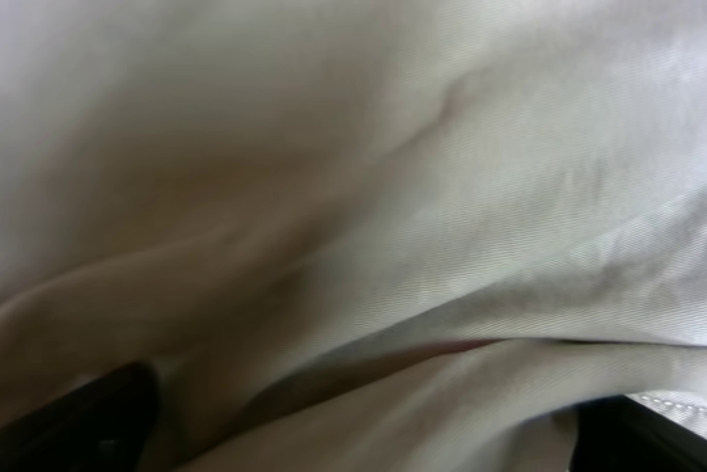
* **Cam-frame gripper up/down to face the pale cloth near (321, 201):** up
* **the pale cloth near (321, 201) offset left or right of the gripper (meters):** left 0.007
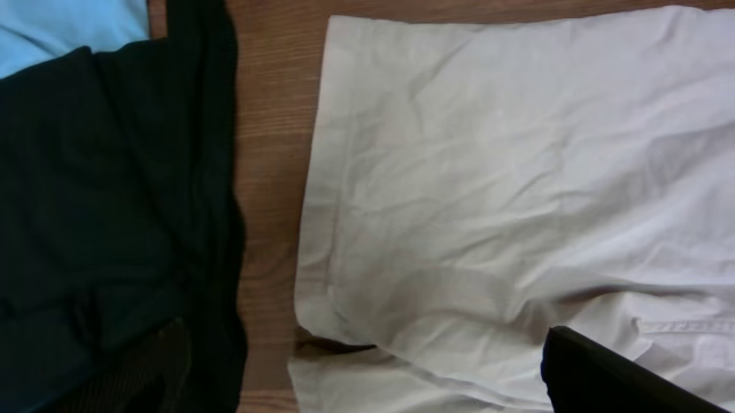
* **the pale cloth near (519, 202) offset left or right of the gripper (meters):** right 0.117
